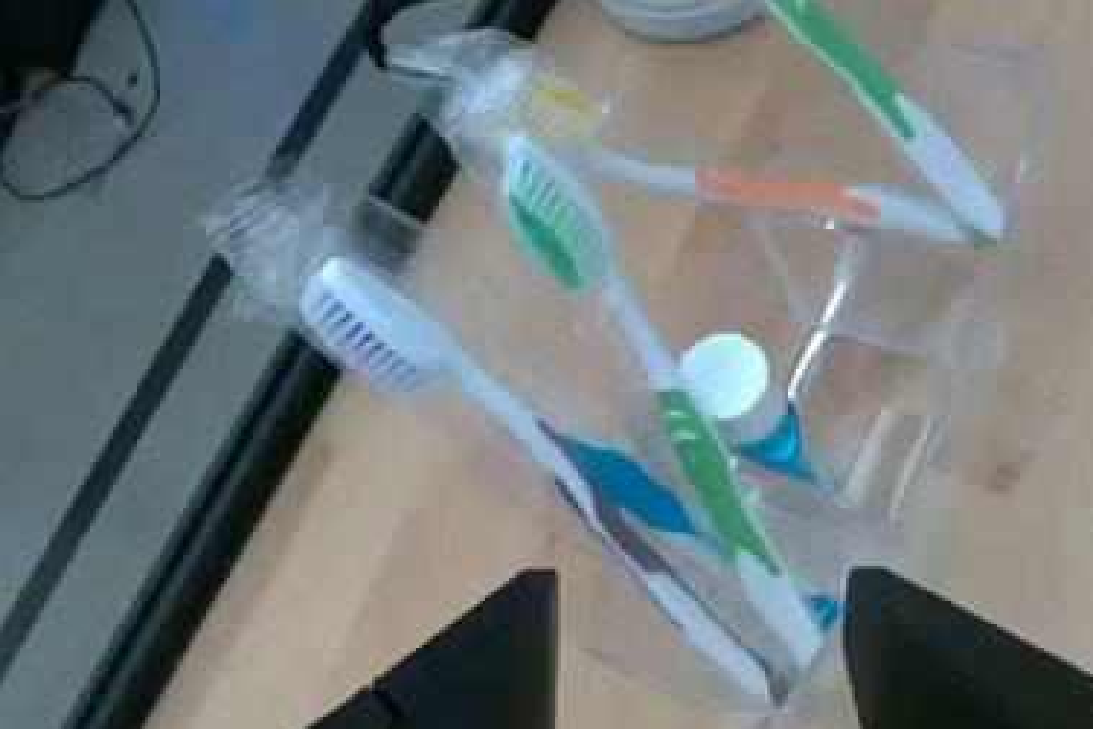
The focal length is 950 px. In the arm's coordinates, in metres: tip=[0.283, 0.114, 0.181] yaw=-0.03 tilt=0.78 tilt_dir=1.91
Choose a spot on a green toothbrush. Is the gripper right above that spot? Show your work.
Green toothbrush: at (792, 4)
Where the gripper would land: (865, 715)
Offset right in the picture ~ 0.008 m (measured in the arm's xy plane; from this camera angle, the point appears left of the landing spot)
Offset up in the picture ~ 0.168 m
Picture right, in the arm's axes = (cos(yaw), sin(yaw)) = (cos(-0.03), sin(-0.03)) = (1.000, -0.030)
Picture up, in the arm's axes = (-sin(yaw), cos(yaw)) = (0.030, 1.000)
Move = offset right * picture right + offset up * picture up = 0.008 * (1.000, -0.030) + 0.168 * (0.030, 1.000) = (0.013, 0.168) m
New position = tip + move = (0.283, 0.114) + (0.013, 0.168) = (0.296, 0.282) m
Length of the move = sqrt(0.013**2 + 0.168**2) = 0.169 m
Lined up (within 0.02 m)? 0.169 >= 0.02, so no
